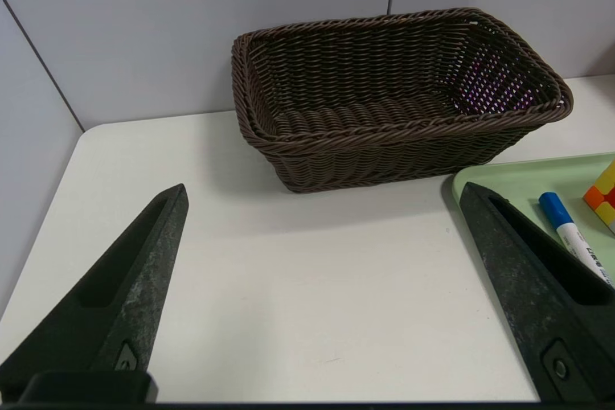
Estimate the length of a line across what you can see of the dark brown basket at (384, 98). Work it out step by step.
True size ~ 29.5 cm
Edges: (237, 115), (560, 78)
Apparent size = sqrt((560 - 237)**2 + (115 - 78)**2) = 325 px
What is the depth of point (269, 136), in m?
0.301
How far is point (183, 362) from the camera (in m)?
0.287
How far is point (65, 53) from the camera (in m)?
0.417
